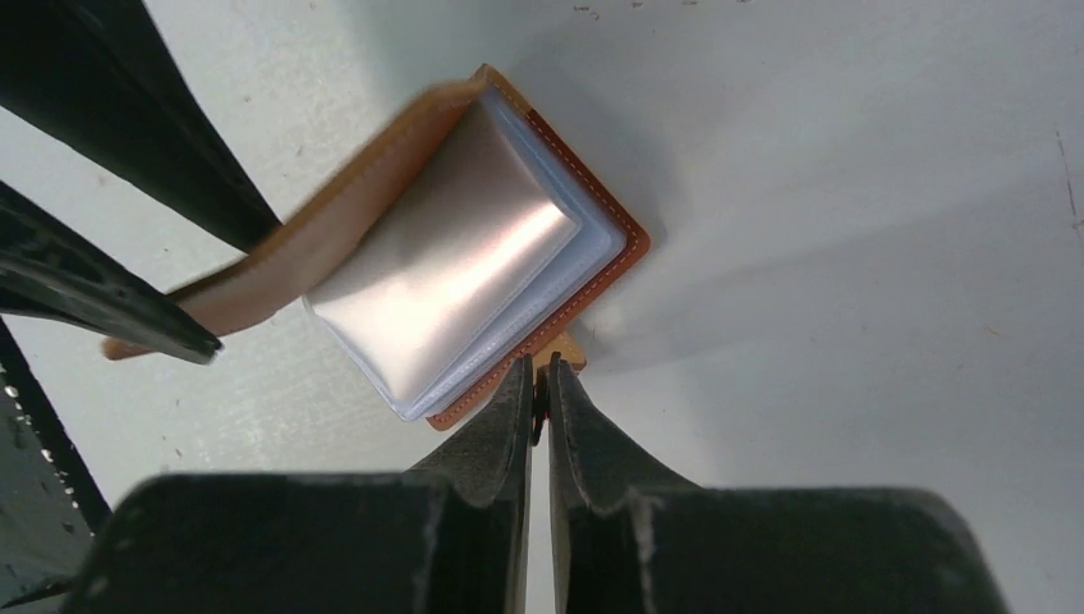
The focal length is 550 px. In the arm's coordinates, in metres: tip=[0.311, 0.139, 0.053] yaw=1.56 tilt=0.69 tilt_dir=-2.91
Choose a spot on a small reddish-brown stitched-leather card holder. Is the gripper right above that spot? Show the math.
Small reddish-brown stitched-leather card holder: pixel (464, 237)
Going straight down, the gripper lands at: (563, 333)
Offset right in the image: about -0.024 m
Offset up in the image: about 0.035 m
Image right, in the arm's axes = (cos(yaw), sin(yaw)) = (cos(1.56), sin(1.56)) = (0.011, 1.000)
Image up, in the arm's axes = (-sin(yaw), cos(yaw)) = (-1.000, 0.011)
Move = offset right * image right + offset up * image up = -0.024 * (0.011, 1.000) + 0.035 * (-1.000, 0.011) = (-0.035, -0.024) m
Goal = tip + move = (0.311, 0.139) + (-0.035, -0.024) = (0.276, 0.115) m
Distance to move = sqrt((-0.035)^2 + (-0.024)^2) = 0.042 m
Lined up (within 0.02 m)? 0.042 >= 0.02, so no
